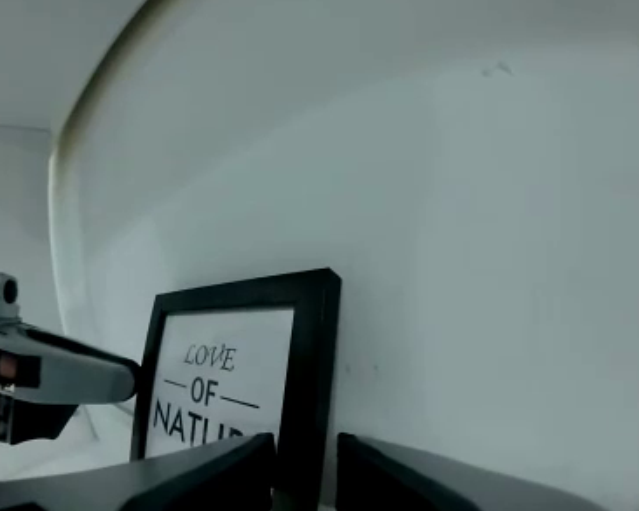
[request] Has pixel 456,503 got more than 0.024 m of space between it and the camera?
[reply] Yes.
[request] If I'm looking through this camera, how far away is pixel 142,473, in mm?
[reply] ~47 mm.
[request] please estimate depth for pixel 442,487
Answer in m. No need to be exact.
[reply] ~0.05 m.
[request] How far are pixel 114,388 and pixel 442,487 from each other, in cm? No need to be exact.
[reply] ~17 cm.
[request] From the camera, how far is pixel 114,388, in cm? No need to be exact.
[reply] ~12 cm.
